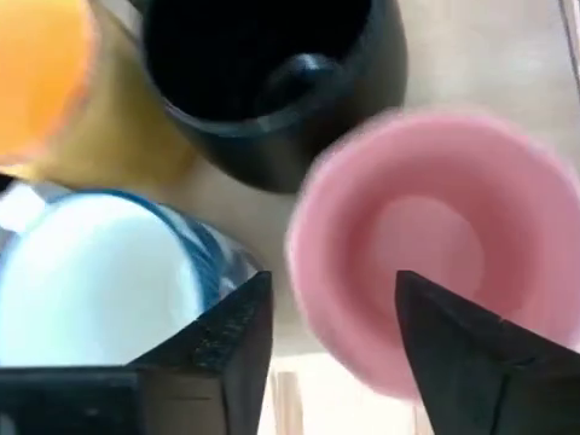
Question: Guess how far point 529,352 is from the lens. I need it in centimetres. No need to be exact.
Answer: Maybe 6 cm.

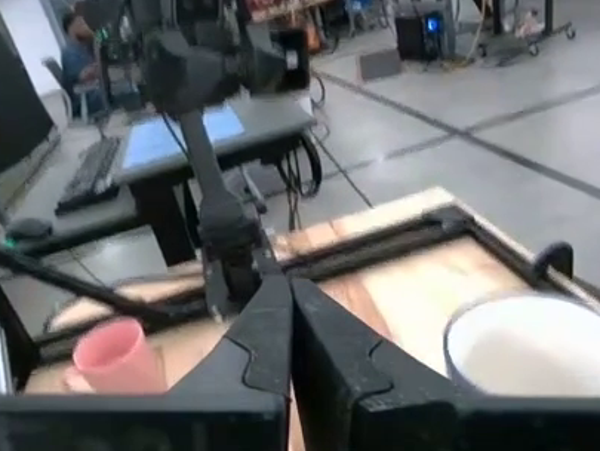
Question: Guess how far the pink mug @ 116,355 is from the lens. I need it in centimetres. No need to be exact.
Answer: Maybe 61 cm.

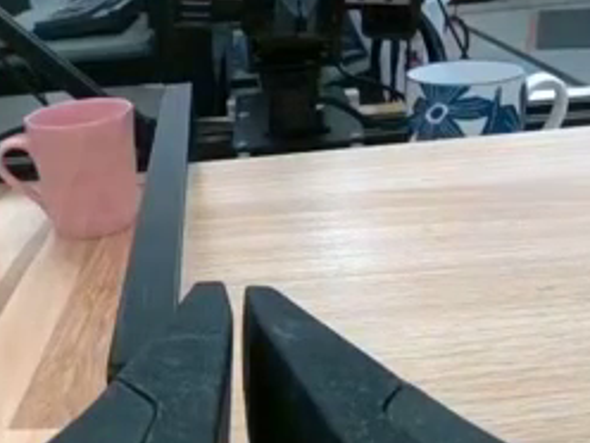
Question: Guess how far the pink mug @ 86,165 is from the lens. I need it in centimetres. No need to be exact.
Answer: Maybe 60 cm.

